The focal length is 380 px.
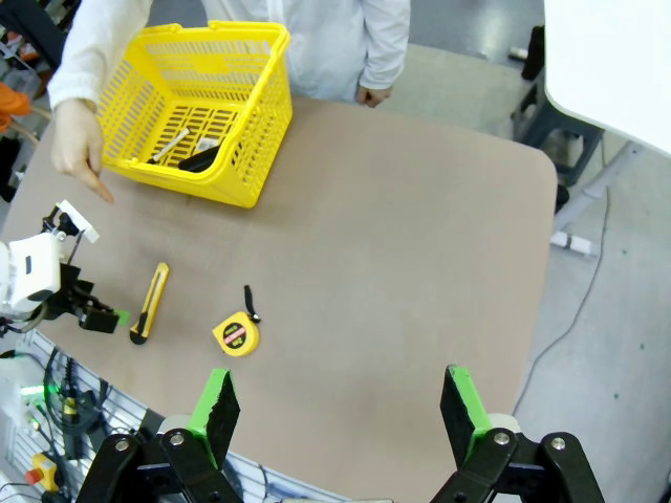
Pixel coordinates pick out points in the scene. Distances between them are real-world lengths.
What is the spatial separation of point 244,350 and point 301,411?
0.390ft

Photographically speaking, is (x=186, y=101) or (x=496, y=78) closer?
(x=186, y=101)

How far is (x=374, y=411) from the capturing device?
0.499 metres

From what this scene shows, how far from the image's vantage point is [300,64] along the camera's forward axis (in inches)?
24.98

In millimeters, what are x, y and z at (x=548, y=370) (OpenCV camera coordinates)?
(819, 417, 1266)

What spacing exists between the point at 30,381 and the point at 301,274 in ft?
2.551

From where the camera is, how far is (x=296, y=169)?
0.604 meters

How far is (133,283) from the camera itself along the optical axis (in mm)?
606

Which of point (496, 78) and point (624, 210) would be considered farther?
point (496, 78)

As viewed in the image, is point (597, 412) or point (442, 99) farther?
point (442, 99)

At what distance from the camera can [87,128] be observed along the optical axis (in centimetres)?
38.3

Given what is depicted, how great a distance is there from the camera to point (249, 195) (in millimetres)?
550

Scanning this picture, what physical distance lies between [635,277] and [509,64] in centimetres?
122.6

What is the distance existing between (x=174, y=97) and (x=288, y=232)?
1.268ft

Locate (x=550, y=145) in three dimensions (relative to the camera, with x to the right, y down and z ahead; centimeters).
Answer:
(98.3, -53.3, 149.2)

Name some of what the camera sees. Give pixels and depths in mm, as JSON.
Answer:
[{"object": "marker", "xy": [170, 147], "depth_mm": 636}]

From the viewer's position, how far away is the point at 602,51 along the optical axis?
23.38 inches

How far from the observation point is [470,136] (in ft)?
1.879
